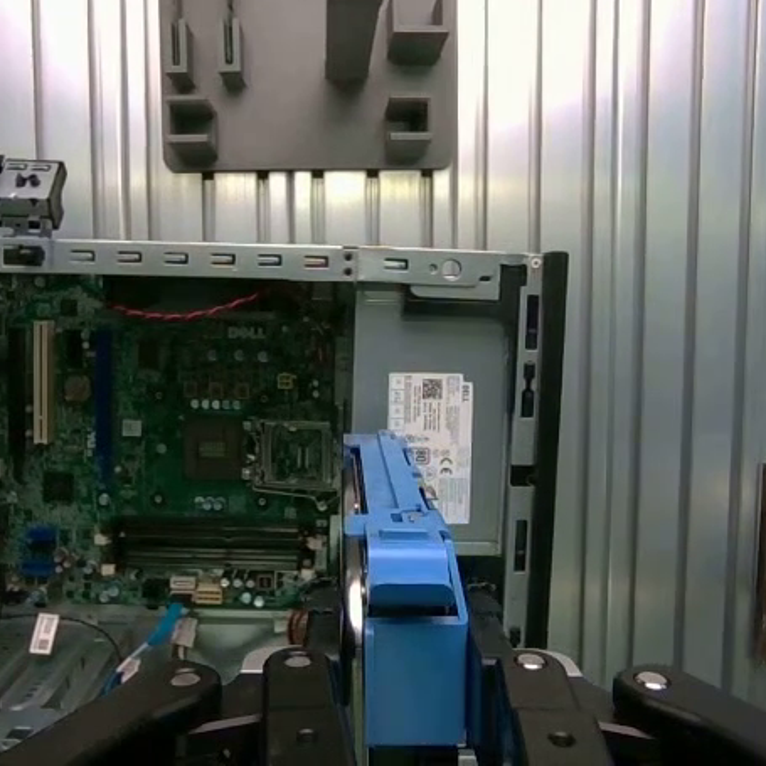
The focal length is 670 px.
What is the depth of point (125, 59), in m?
0.472
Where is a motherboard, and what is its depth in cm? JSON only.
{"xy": [169, 411], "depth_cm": 47.3}
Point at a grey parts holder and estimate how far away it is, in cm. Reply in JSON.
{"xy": [310, 54], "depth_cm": 47.0}
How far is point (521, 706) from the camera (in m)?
0.098
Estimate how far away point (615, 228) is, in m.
0.490
